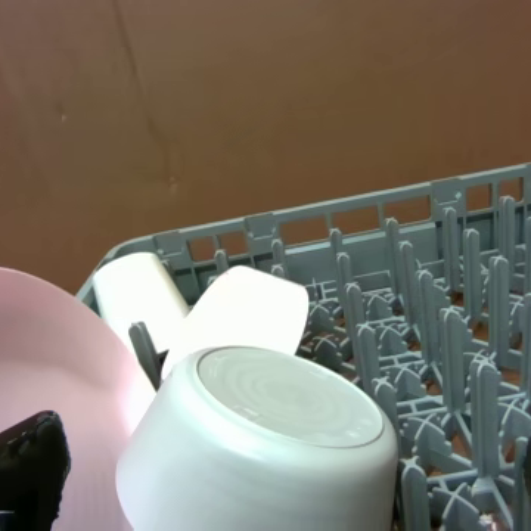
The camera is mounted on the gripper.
1. What's the spacing between the jaw tips and the cup at (260, 452), in centimetres?
That's about 7.1 centimeters.
